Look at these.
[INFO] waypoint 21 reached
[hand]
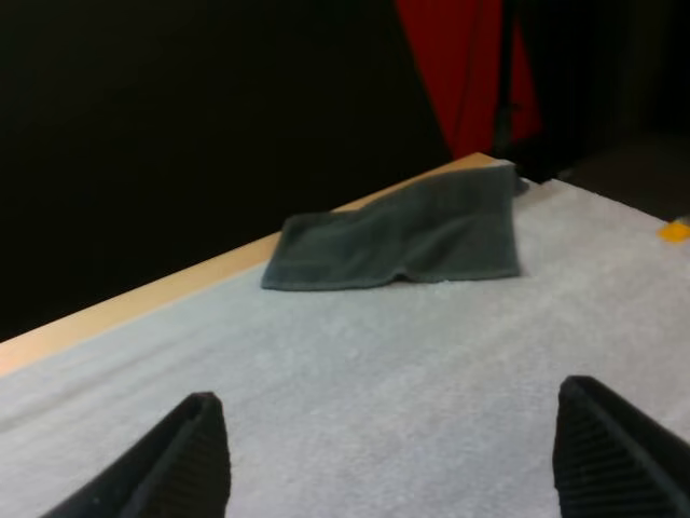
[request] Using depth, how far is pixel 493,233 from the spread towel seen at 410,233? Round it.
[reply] ~9 cm
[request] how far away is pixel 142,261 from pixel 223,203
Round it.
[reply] roughly 16 cm
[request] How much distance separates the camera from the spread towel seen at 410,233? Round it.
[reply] It's 76 cm away.
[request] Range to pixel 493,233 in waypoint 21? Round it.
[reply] 75 cm or so.
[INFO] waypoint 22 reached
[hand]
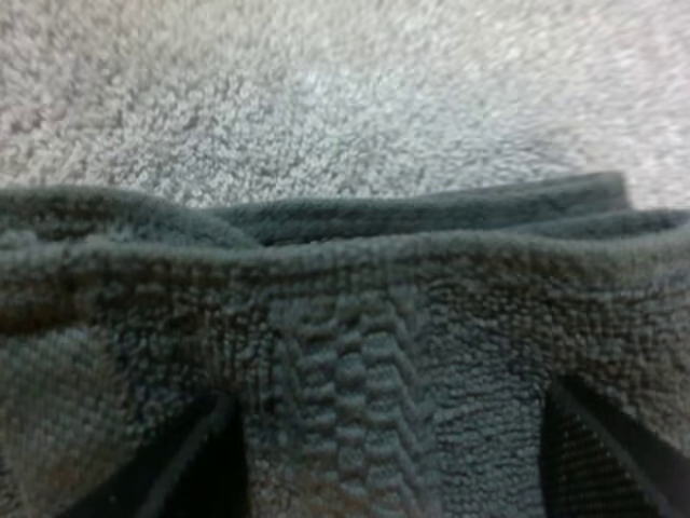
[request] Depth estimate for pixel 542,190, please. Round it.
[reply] It's roughly 13 cm from the lens.
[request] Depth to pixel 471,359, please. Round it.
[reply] It's about 10 cm away.
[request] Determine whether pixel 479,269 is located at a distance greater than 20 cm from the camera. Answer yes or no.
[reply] no
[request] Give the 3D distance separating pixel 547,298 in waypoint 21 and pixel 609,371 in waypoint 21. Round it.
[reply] My estimate is 11 cm.
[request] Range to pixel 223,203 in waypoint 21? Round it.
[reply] I'd say 110 cm.
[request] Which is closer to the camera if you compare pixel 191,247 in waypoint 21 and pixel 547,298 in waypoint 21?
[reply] The closer one is pixel 547,298 in waypoint 21.
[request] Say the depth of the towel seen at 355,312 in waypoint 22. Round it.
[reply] The towel seen at 355,312 in waypoint 22 sits about 10 cm away.
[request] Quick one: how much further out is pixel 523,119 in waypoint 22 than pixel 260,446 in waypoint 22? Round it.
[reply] About 3 cm.
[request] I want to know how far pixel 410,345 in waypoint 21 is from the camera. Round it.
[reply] The camera is 60 cm from pixel 410,345 in waypoint 21.
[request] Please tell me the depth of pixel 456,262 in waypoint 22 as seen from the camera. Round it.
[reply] Around 10 cm.
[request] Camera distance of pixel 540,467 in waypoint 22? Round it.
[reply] Maybe 11 cm.
